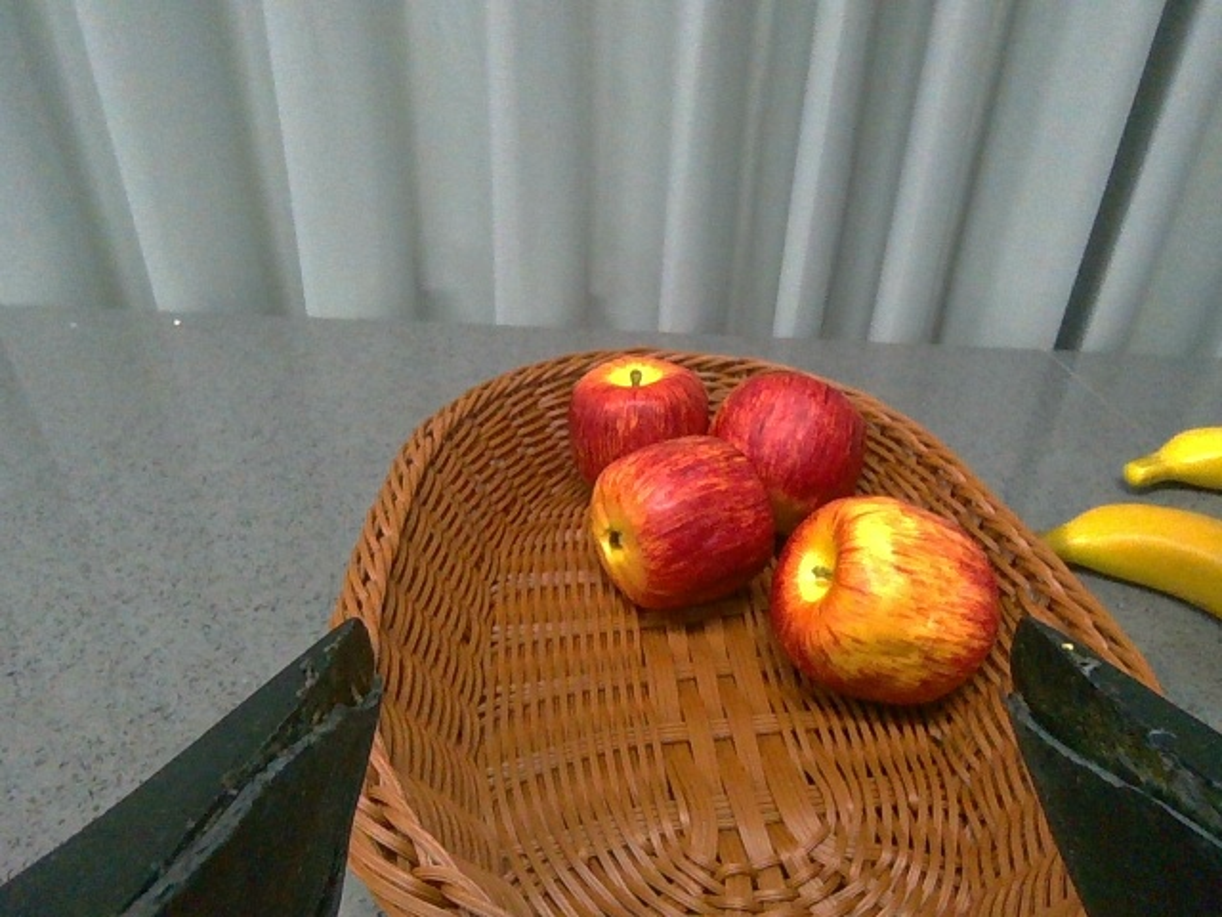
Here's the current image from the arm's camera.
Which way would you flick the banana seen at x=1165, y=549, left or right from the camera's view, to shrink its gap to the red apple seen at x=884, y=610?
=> left
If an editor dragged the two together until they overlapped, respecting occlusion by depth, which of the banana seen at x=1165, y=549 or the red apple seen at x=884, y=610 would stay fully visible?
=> the red apple
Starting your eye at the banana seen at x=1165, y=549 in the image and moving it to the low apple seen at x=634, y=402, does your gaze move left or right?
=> left
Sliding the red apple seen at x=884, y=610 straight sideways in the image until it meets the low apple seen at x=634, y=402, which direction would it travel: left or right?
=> left
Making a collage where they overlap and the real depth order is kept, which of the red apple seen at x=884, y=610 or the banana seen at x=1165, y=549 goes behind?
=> the banana
